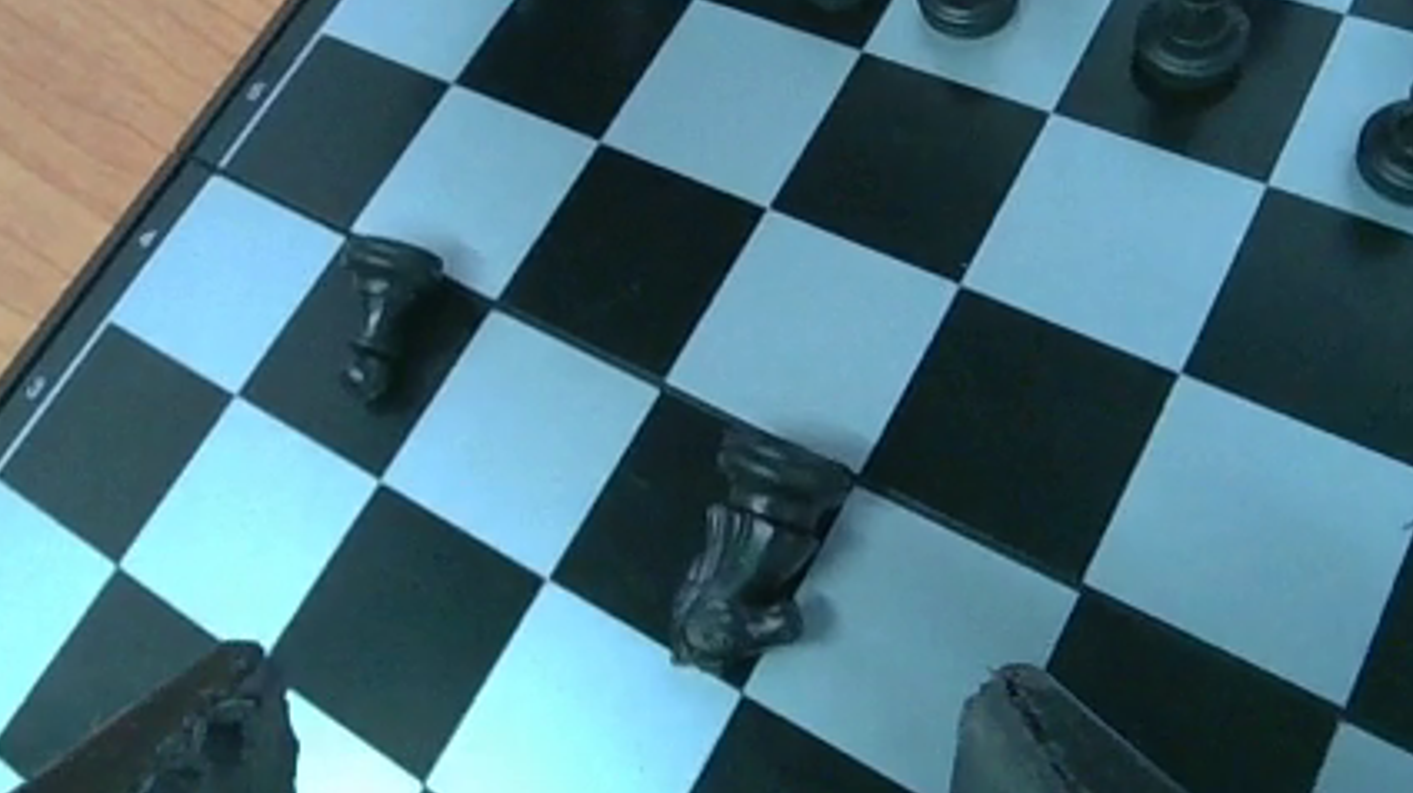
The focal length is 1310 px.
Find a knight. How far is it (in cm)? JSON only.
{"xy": [748, 548], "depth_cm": 16.8}
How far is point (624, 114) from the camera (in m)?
0.215
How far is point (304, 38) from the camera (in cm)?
24.3
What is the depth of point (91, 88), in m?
0.274
